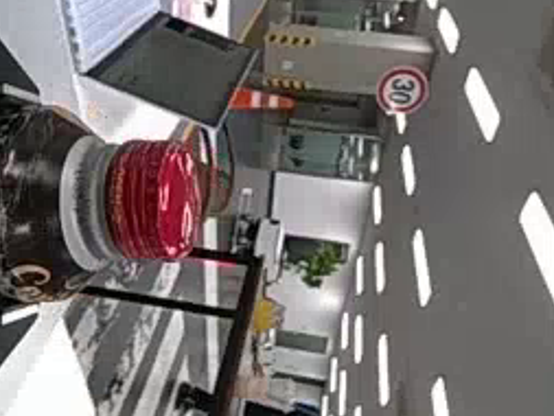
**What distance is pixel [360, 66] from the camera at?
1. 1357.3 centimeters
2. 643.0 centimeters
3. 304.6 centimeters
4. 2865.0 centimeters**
2

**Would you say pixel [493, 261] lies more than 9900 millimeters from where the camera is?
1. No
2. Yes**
1

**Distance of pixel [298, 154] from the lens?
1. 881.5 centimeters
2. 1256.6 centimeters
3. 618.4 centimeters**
1

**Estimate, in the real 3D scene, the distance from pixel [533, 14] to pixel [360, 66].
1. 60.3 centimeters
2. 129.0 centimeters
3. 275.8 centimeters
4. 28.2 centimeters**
3

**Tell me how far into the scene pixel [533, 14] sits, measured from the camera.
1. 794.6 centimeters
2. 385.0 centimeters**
2

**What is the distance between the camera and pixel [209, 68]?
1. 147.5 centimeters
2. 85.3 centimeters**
2

